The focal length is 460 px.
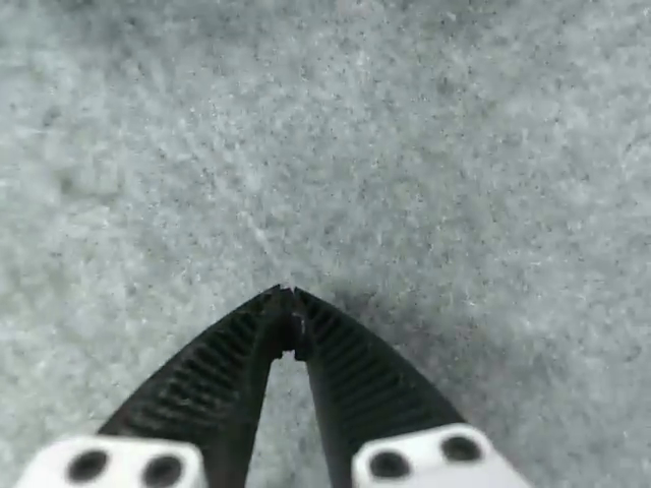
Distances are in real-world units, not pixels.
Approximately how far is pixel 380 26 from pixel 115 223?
9.8cm

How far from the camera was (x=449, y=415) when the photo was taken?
0.283 ft

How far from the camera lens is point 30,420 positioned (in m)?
0.14

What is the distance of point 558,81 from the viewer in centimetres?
13.7

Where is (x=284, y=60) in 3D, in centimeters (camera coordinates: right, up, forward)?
(-1.1, 5.3, 13.8)

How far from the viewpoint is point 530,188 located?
0.14 m

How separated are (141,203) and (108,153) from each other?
0.02m

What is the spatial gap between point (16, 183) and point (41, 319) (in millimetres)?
42

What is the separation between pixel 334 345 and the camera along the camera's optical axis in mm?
107

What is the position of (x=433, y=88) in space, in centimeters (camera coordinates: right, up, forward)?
(3.4, 4.4, 13.7)

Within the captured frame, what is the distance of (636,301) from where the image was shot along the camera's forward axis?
0.13 m

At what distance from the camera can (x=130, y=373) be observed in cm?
13.6

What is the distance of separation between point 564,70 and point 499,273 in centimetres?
6.3

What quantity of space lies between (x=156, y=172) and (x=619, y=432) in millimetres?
156

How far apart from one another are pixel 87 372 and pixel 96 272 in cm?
2.9

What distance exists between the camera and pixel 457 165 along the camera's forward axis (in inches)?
5.38

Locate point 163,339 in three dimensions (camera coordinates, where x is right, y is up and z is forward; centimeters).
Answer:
(-4.6, -3.0, 13.6)

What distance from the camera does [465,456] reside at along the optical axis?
0.08 meters
